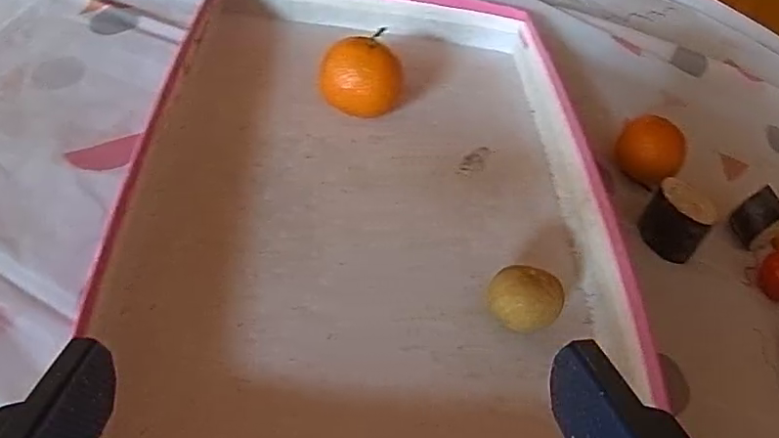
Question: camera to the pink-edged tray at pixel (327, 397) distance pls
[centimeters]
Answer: 18.6 cm

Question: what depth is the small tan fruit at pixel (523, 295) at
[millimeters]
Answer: 201 mm

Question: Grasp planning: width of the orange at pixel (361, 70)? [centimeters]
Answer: 3.8 cm

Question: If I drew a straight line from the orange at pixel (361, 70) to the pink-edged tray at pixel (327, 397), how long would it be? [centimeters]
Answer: 14.7 cm

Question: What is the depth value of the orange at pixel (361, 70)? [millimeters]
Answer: 270 mm

